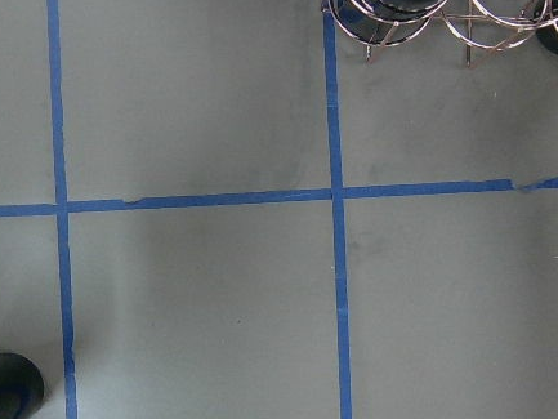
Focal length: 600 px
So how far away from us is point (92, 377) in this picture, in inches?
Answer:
Somewhere near 20.8 inches.
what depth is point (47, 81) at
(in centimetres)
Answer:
I'd estimate 52.9 centimetres.
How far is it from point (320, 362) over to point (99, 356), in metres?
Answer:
approx 0.198 metres
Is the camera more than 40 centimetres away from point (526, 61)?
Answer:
Yes
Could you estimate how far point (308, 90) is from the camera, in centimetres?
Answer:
Estimated at 53.7 centimetres.
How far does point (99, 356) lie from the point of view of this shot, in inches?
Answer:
About 20.8 inches from the camera.
